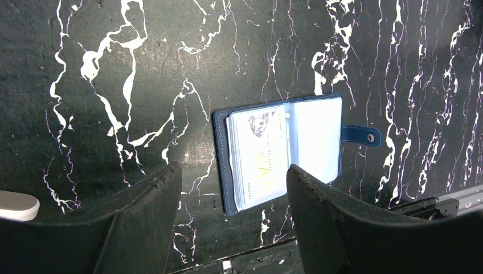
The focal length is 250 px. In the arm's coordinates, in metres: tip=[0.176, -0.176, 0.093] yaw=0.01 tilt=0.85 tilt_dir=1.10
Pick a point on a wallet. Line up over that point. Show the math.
Wallet: at (272, 135)
Where the gripper would land: (192, 147)
Offset right in the image ≈ 0.076 m
Offset up in the image ≈ 0.007 m
Image right, in the arm's axes = (cos(yaw), sin(yaw)) = (cos(0.01), sin(0.01)) = (1.000, 0.010)
Image up, in the arm's axes = (-sin(yaw), cos(yaw)) = (-0.010, 1.000)
Move = offset right · image right + offset up · image up = 0.076 · (1.000, 0.010) + 0.007 · (-0.010, 1.000) = (0.076, 0.008) m
Target = tip + move = (0.176, -0.176) + (0.076, 0.008) = (0.252, -0.168) m
Distance to move = √(0.076² + 0.008²) = 0.076 m
Already lined up (within 0.02 m)? 0.076 ≥ 0.02, so no
